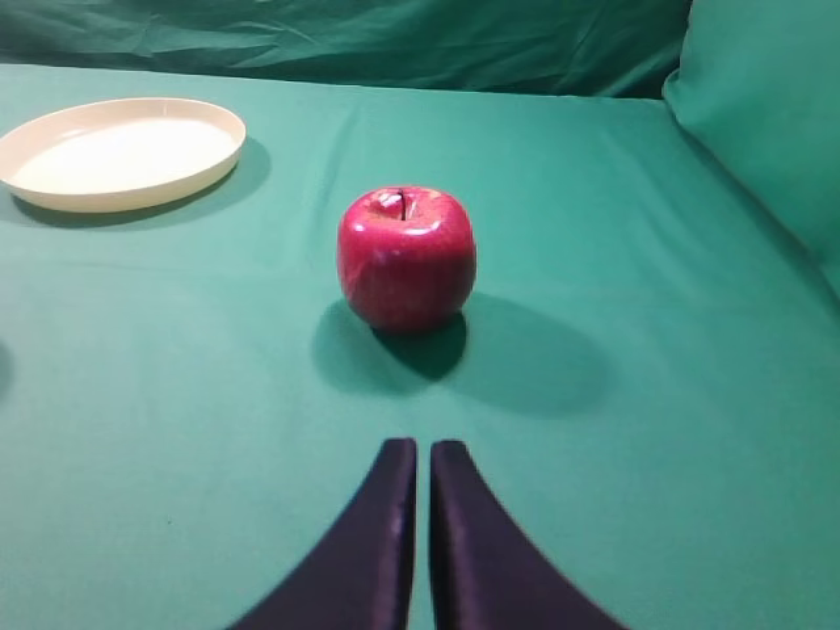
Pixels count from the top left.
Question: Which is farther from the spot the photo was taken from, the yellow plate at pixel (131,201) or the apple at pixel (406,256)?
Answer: the yellow plate

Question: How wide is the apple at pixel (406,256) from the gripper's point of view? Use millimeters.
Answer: roughly 61 millimeters

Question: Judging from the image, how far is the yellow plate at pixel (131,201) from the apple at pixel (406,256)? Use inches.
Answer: roughly 8.3 inches

